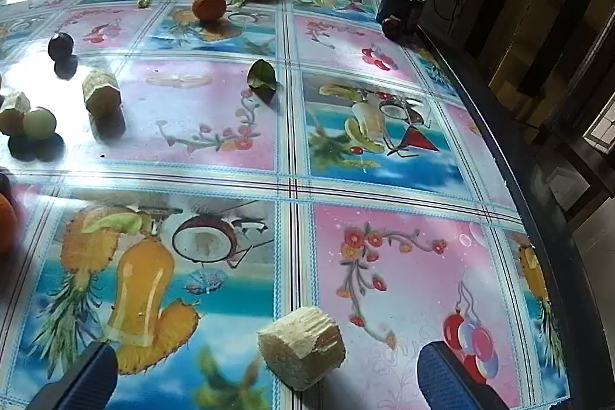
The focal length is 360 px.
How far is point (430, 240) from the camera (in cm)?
20.5
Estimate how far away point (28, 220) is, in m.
0.177
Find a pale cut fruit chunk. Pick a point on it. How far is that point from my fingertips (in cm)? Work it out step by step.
Where the fingertips would meet: at (269, 343), depth ≈ 12.9 cm
Pale cut fruit chunk: at (301, 347), depth ≈ 12.9 cm
Forward = object depth − fingertip depth = 12.9 − 12.9 = 0.0 cm
Right of the fingertips ≈ 1.2 cm
Down from the fingertips ≈ 0.2 cm
Straight-line distance = √(forward² + right² + down²) = √(0.0² + 1.2² + 0.2²) = 1.2 cm
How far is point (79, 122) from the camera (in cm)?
22.4
